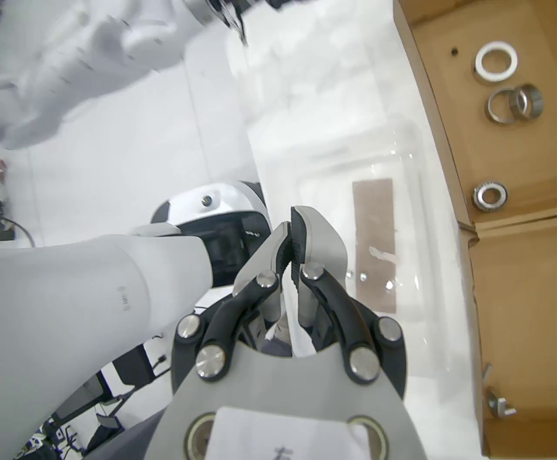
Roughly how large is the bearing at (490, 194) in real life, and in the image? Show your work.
Real size ≈ 4.1 cm
Edge pixels: (490, 181), (490, 212)
Size in the image = 212 - 181 = 31 px
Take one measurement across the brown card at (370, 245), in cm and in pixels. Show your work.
Real size ≈ 6.4 cm
Edge pixels: (355, 246), (395, 245)
Size in the image = √((395 - 355)² + (246 - 245)²) = 40 px
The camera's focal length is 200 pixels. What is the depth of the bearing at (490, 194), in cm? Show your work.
Depth = focal length × real size / size in the image = 200 × 4.1 / 31 = 26.5 cm
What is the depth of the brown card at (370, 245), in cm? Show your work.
Depth = focal length × real size / size in the image = 200 × 6.4 / 40 = 32.0 cm
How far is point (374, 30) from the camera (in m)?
0.304
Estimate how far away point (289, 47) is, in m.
0.351
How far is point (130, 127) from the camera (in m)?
1.385
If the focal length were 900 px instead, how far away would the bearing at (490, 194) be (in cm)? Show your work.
Depth = focal length × real size / size in the image = 900 × 4.1 / 31 = 119.0 cm
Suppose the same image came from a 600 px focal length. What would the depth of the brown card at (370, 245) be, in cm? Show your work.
Depth = focal length × real size / size in the image = 600 × 6.4 / 40 = 96.0 cm
